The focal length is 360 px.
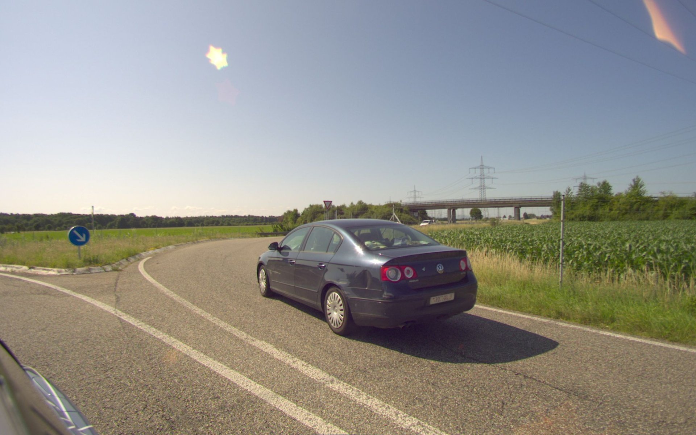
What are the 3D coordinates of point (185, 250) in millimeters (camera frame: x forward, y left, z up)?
(18286, 7929, -1692)

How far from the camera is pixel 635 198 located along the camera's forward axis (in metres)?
79.4

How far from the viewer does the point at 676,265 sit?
29.3 ft

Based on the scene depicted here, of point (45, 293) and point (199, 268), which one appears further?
point (199, 268)

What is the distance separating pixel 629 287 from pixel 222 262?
11.3 meters

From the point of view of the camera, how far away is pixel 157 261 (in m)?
13.3

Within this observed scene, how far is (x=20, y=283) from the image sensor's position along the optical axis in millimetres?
8533

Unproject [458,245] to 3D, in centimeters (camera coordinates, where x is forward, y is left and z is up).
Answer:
(403, -129, -32)

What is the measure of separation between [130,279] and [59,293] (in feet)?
5.97

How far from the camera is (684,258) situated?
30.6 feet

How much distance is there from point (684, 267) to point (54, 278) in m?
15.7

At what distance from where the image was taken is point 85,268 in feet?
33.3

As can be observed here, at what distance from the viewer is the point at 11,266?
10919 millimetres

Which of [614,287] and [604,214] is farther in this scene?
[604,214]

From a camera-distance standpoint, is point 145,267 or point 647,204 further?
point 647,204

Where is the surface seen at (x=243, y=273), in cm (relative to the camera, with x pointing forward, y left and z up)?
(988, 271, -153)

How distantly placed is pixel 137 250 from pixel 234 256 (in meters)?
3.72

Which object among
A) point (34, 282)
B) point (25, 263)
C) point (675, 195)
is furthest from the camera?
point (675, 195)

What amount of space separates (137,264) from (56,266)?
2.31m

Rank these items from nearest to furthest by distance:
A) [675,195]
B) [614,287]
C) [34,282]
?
[614,287]
[34,282]
[675,195]

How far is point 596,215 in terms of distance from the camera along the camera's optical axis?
79099 mm

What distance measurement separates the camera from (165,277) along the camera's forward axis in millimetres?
9423

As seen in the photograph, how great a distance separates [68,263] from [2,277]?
140 centimetres
